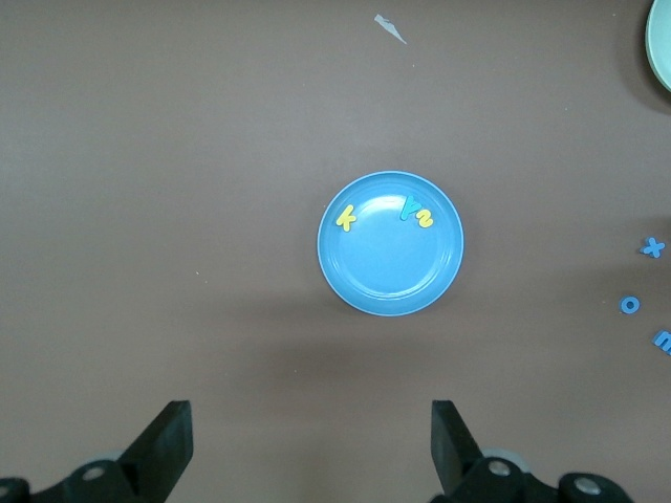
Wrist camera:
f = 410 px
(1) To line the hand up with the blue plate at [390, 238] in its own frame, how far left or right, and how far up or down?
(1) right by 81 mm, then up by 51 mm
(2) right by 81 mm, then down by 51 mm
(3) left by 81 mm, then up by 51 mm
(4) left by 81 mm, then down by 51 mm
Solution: 1
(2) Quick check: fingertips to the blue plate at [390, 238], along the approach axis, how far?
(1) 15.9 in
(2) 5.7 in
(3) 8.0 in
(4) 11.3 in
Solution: 1
